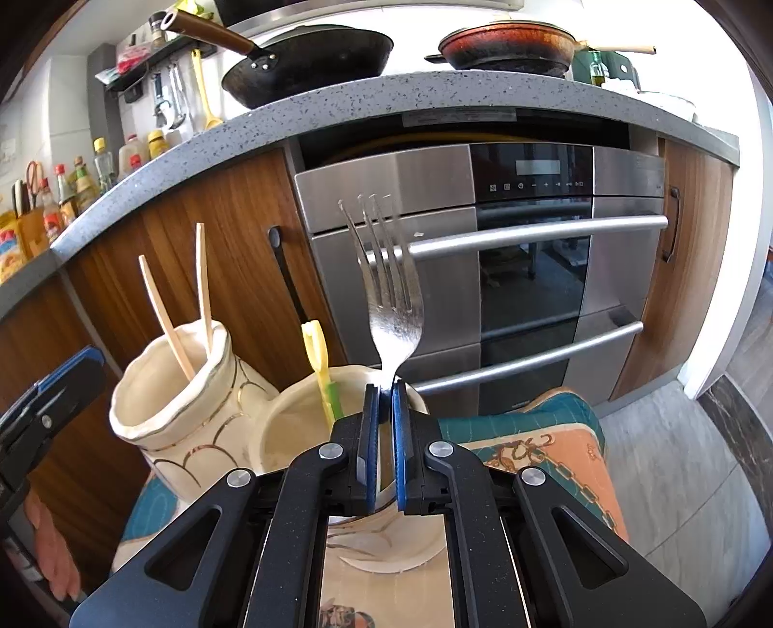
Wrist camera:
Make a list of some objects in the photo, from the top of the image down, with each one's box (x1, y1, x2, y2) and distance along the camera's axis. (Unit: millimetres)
stainless steel oven: [296, 143, 667, 416]; 373 mm
wooden chopstick: [196, 223, 213, 358]; 127 mm
wooden chopstick: [139, 255, 195, 382]; 142 mm
yellow plastic utensil: [301, 320, 343, 430]; 134 mm
cream ceramic cup: [110, 321, 278, 503]; 99 mm
cream ceramic cup: [249, 365, 428, 474]; 137 mm

